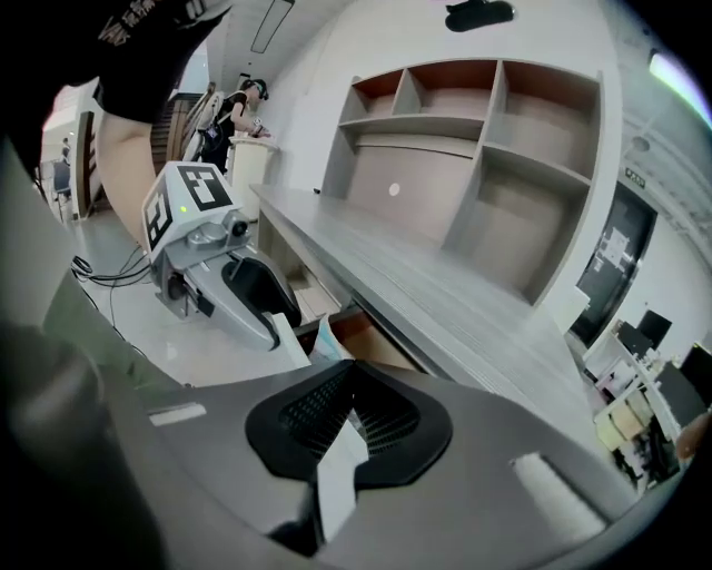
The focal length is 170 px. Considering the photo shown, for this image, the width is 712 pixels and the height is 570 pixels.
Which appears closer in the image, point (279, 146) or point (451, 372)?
point (451, 372)

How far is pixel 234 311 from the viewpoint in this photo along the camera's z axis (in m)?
0.117

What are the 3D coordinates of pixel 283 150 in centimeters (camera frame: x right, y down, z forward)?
(-78.5, -138.6, 143.8)

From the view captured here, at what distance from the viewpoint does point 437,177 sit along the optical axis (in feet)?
1.510

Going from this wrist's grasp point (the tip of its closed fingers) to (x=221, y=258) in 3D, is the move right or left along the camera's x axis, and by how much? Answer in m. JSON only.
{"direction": "left", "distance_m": 0.126}

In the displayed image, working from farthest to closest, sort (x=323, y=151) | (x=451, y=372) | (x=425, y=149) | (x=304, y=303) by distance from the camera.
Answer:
(x=323, y=151), (x=304, y=303), (x=425, y=149), (x=451, y=372)

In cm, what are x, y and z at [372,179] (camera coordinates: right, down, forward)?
(6.5, -43.9, 66.2)

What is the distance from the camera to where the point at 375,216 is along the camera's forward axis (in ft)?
1.760

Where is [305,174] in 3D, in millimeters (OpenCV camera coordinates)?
(-392, -813, 1123)

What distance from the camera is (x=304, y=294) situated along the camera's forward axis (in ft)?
2.538

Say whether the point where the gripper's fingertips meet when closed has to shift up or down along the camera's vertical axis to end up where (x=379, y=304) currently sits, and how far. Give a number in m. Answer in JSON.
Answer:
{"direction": "up", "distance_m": 0.036}

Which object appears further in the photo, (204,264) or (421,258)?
(421,258)

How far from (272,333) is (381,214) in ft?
2.060

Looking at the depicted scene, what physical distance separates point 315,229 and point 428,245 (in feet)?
0.879

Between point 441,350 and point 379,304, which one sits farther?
point 379,304

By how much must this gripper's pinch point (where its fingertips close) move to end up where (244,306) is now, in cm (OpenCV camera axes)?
(-8.9, -3.1, 2.0)

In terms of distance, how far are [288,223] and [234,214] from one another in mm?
99

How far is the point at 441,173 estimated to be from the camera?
1.474 ft

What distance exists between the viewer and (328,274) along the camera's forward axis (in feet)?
0.805

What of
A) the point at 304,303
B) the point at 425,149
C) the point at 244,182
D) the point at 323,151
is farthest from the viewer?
the point at 244,182

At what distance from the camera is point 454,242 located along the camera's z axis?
1.372 ft

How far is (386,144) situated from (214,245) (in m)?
0.722

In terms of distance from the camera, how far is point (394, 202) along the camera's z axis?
0.604 meters

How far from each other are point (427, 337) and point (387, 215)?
2.040ft

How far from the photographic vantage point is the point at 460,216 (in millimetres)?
356

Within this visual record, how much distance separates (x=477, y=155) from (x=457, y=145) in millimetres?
174

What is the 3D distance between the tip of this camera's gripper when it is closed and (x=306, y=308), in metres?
0.639
